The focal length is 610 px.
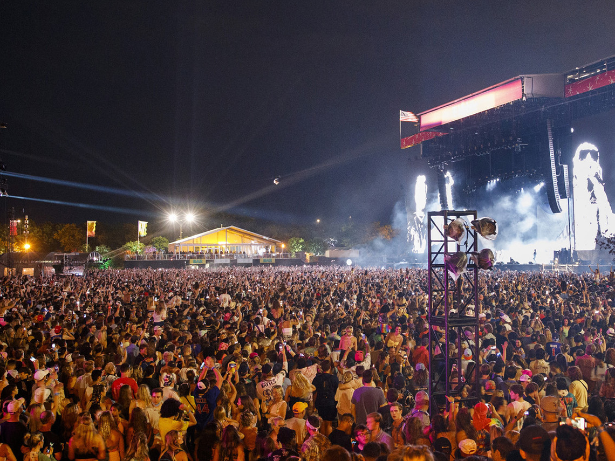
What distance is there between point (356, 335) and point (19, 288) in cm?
1934

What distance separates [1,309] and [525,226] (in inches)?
1480

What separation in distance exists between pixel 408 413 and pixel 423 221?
47782 mm

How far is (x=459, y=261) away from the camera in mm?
8610

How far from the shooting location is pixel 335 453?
3485 mm

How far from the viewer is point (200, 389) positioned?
25.7 feet

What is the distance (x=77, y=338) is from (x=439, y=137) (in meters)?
42.2

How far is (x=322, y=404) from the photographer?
26.7 ft

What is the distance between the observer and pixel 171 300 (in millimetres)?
20722

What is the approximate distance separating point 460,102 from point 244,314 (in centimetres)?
4184

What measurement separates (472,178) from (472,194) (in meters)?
1.76

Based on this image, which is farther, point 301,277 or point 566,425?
point 301,277

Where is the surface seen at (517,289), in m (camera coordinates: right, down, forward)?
(6.36, 1.79, 17.71)

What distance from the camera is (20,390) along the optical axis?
8376 millimetres

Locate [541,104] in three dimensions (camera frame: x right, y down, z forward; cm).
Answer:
(1632, -880, 4021)

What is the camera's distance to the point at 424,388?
921cm

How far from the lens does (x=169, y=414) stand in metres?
6.30

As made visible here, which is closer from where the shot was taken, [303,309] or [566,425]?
[566,425]

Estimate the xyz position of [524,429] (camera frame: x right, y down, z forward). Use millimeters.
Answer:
(1382, 1271, 3744)

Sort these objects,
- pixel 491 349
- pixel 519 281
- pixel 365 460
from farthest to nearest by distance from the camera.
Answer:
1. pixel 519 281
2. pixel 491 349
3. pixel 365 460

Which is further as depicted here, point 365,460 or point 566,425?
point 365,460

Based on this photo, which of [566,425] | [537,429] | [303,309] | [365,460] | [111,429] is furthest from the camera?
[303,309]

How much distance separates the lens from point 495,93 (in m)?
45.9
